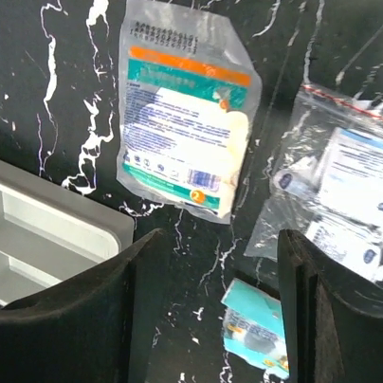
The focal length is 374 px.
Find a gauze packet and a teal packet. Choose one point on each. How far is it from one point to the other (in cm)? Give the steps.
Gauze packet: pixel (187, 109), depth ≈ 23.8 cm
Teal packet: pixel (256, 327), depth ≈ 28.8 cm
Gap across the image ≈ 16.4 cm
Depth gap = 28.8 - 23.8 = 5.0 cm
Straight-line distance = √(gap across the image² + depth gap²) = √(16.4² + 5.0²) = 17.1 cm
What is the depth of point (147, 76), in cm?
24.2
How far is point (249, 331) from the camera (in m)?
0.291
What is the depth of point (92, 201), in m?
0.304
